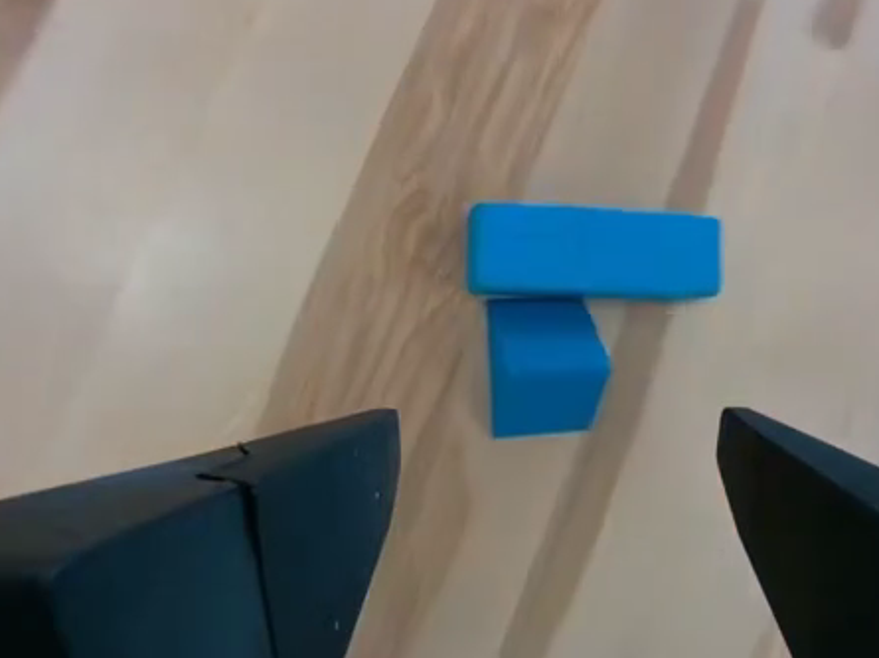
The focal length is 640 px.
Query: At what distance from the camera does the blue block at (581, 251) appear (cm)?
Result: 18.5
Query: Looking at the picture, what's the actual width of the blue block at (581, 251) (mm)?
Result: 25
